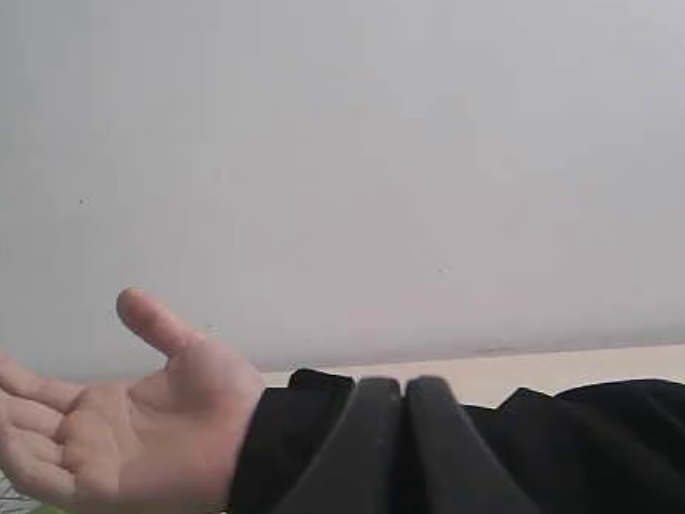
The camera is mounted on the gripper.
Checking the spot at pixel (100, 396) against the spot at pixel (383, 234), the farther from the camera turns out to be the spot at pixel (383, 234).
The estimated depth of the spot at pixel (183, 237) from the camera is six hundred eighty-eight millimetres.
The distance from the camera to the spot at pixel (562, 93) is six hundred forty-eight millimetres.
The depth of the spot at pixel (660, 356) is six hundred ninety-two millimetres.
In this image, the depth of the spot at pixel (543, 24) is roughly six hundred twenty-eight millimetres.
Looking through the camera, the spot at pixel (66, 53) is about six hundred thirty-two millimetres away.
